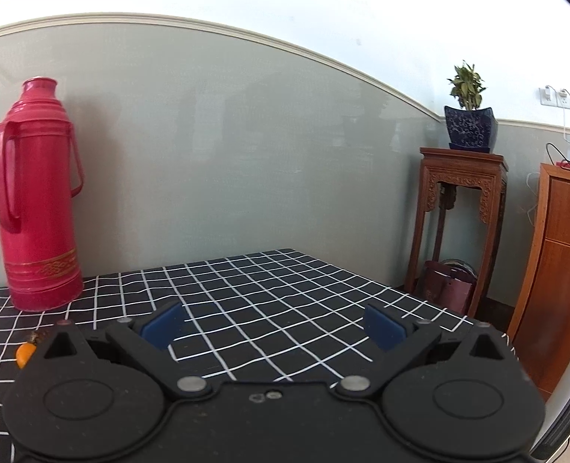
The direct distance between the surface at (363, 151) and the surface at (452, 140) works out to 0.341 meters.
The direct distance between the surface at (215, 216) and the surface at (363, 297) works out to 0.345 meters.
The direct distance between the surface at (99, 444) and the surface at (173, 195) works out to 0.537 meters.
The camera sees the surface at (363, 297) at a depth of 0.424 meters.
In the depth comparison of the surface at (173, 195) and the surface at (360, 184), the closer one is the surface at (173, 195).
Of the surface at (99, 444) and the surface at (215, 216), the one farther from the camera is the surface at (215, 216).
